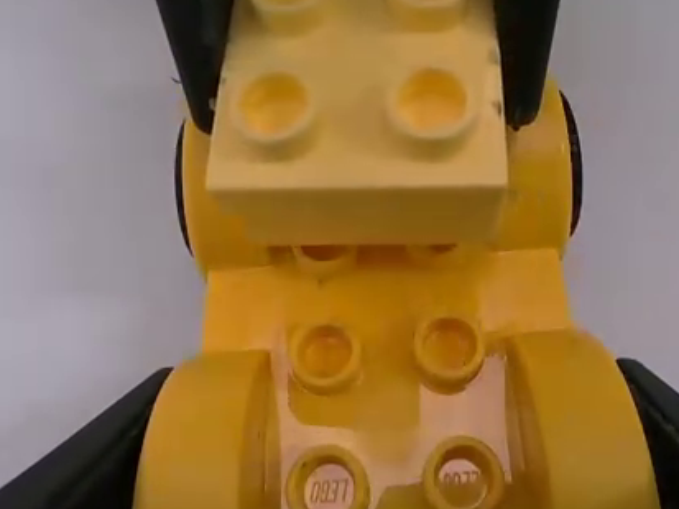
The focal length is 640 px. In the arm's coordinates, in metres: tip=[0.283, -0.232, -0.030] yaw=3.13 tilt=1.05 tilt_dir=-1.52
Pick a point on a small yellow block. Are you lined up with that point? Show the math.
Small yellow block: pixel (359, 133)
Going straight down, the gripper lands at: (397, 401)
Error right in the image ≈ 0.000 m
Error up in the image ≈ 0.020 m
Image right, in the arm's axes = (cos(yaw), sin(yaw)) = (cos(3.13), sin(3.13)) = (-1.000, 0.012)
Image up, in the arm's axes = (-sin(yaw), cos(yaw)) = (-0.012, -1.000)
Move = error right · image right + error up · image up = 0.000 · (-1.000, 0.012) + 0.020 · (-0.012, -1.000) = (0.000, -0.020) m
Target = tip + move = (0.283, -0.232) + (0.000, -0.020) = (0.283, -0.252) m
Length of the move = √(0.000² + (-0.020)²) = 0.02000 m
Lined up (within 0.02 m)? 0.02000 ≥ 0.02, so no
